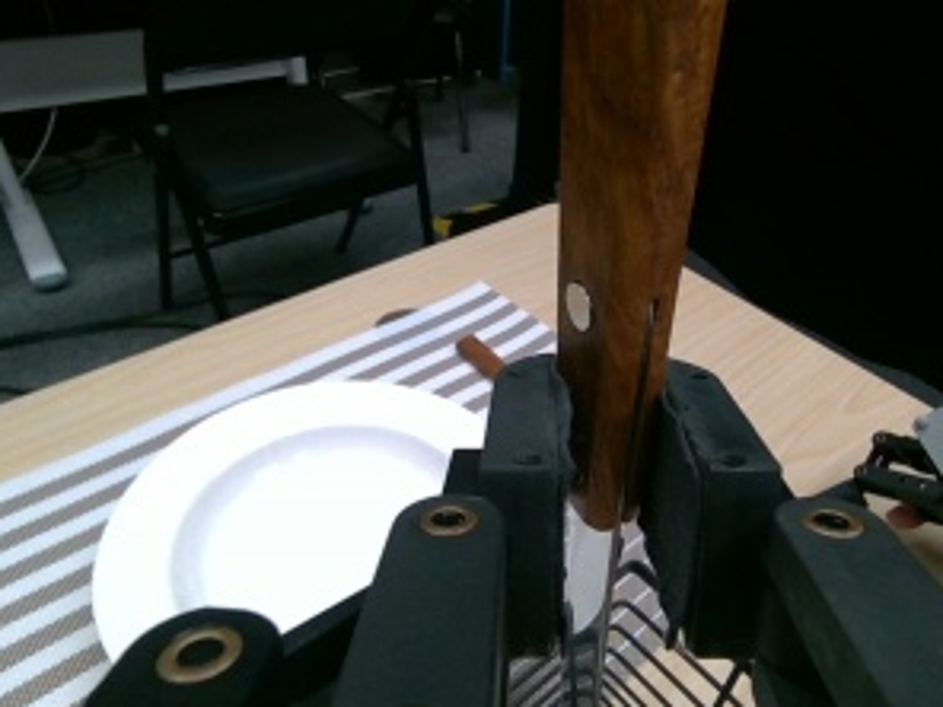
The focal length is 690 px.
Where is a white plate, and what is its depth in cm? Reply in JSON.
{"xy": [256, 511], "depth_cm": 36.9}
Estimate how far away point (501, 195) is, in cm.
199.6
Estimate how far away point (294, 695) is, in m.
0.063
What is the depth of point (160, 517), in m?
0.338
